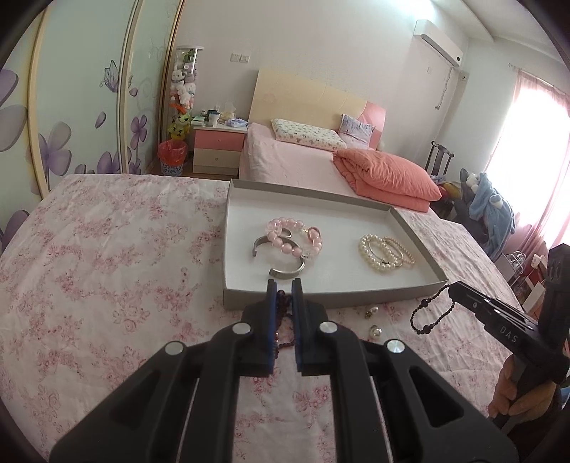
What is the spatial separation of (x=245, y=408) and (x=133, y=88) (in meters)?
1.69

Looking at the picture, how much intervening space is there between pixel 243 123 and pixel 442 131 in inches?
109.58

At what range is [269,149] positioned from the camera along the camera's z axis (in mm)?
1467

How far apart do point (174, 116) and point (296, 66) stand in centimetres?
124.9

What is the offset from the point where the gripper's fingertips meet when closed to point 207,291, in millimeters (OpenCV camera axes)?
(-78, 26, 78)

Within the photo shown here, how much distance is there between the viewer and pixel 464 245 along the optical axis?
0.48 m

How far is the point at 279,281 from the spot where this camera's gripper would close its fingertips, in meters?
0.12

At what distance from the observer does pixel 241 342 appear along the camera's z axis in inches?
2.66

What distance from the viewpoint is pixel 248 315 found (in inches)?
3.46

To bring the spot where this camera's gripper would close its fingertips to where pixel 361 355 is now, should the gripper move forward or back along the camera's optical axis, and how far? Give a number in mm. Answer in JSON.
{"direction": "back", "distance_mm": 73}

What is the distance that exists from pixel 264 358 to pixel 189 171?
2.07 metres

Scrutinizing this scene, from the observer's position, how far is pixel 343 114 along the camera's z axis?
196.6 cm

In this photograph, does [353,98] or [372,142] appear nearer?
[353,98]

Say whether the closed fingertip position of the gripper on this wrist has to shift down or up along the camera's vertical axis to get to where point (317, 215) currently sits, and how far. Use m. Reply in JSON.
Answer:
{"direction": "up", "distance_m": 0.064}

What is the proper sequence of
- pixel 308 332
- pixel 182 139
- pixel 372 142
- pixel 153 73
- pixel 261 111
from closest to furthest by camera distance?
pixel 308 332, pixel 153 73, pixel 182 139, pixel 261 111, pixel 372 142

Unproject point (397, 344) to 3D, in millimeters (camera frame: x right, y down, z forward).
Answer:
(39, 39, 61)

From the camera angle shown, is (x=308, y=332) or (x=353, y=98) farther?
(x=353, y=98)

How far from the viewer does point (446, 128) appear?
223.7cm

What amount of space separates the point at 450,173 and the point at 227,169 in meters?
2.80

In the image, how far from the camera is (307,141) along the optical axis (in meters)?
1.71

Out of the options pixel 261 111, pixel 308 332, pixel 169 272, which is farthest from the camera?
pixel 261 111

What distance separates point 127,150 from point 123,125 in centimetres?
21.2

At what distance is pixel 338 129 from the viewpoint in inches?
82.97

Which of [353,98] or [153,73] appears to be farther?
[353,98]

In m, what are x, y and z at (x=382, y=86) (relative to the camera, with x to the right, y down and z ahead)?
(1.113, -1.656, 1.898)

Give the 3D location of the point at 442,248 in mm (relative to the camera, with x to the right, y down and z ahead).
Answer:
(372, 38, 416)

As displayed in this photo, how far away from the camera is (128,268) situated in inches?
7.76
